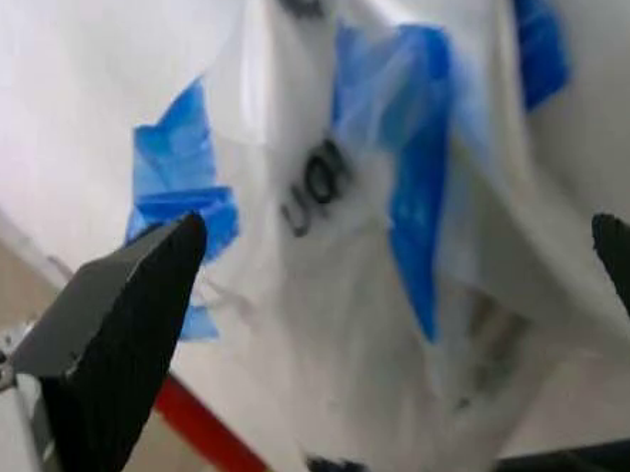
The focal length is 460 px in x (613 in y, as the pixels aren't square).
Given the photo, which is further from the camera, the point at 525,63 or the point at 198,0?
the point at 198,0

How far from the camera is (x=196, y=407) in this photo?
1028 millimetres

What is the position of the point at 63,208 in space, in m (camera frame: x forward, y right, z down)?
(0.794, -0.417, -0.035)

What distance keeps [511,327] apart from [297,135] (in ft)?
0.735

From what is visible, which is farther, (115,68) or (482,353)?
(115,68)

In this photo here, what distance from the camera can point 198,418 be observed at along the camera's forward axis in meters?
1.030

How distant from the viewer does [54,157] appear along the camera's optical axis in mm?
712

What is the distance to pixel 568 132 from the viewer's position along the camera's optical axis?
1.068ft

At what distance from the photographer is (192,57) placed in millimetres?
467

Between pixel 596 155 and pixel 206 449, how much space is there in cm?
92.9

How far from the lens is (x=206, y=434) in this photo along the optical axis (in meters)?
1.035

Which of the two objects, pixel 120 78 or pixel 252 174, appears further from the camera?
pixel 120 78

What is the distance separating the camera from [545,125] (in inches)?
12.96

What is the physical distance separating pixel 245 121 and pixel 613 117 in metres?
0.270

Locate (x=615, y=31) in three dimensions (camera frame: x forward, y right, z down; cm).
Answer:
(27.8, 19.2, -9.8)

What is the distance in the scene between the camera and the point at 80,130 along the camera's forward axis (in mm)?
634
